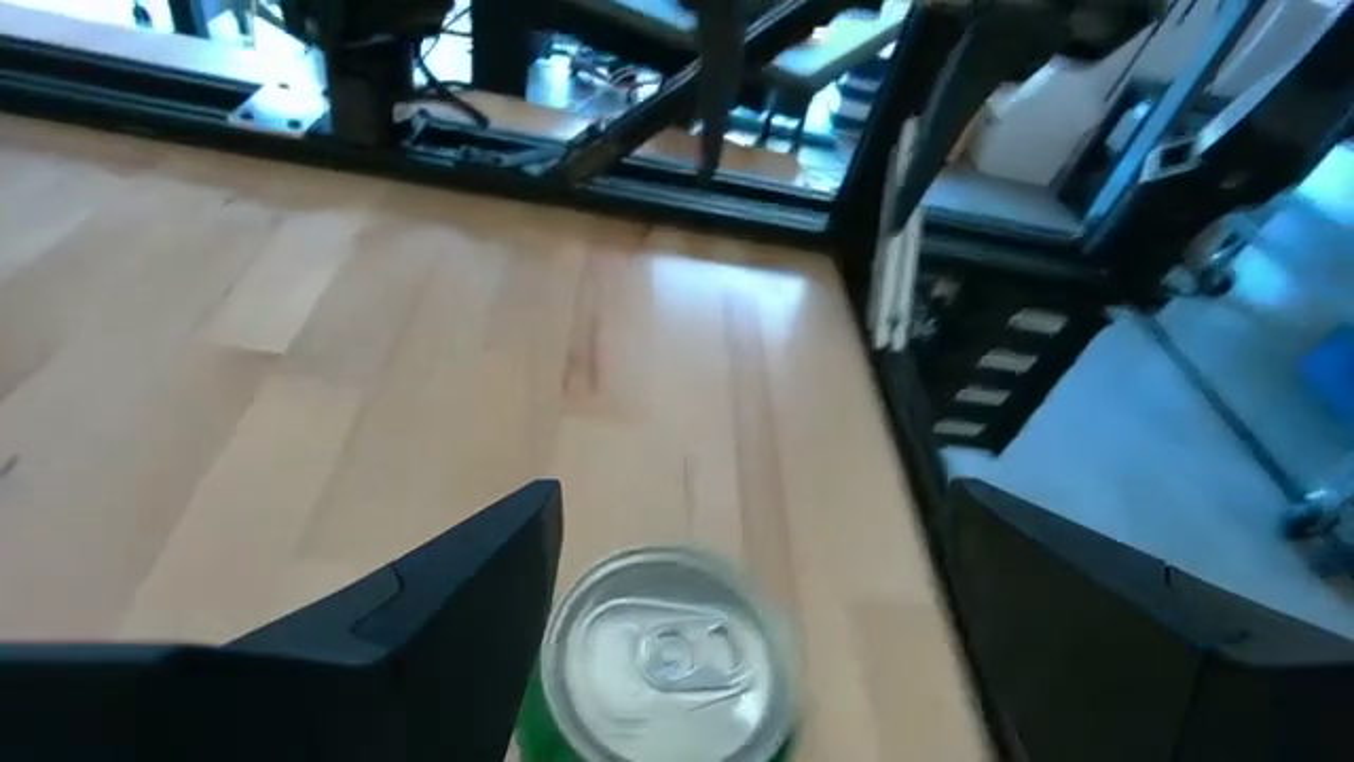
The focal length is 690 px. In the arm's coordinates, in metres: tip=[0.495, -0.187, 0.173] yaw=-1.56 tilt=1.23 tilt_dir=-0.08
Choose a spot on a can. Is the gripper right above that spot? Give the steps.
Can: at (661, 686)
Where the gripper would land: (675, 668)
Error right in the image ≈ -0.002 m
Error up in the image ≈ -0.004 m
Image right, in the arm's axes = (cos(yaw), sin(yaw)) = (cos(-1.56), sin(-1.56)) = (0.011, -1.000)
Image up, in the arm's axes = (-sin(yaw), cos(yaw)) = (1.000, 0.011)
Move = error right * image right + error up * image up = -0.002 * (0.011, -1.000) + (-0.004) * (1.000, 0.011) = (-0.004, 0.002) m
New position = tip + move = (0.495, -0.187) + (-0.004, 0.002) = (0.491, -0.185) m
Distance to move = sqrt((-0.004)^2 + 0.002^2) = 0.004 m
Lined up (within 0.02 m)? 0.004 < 0.02, so yes
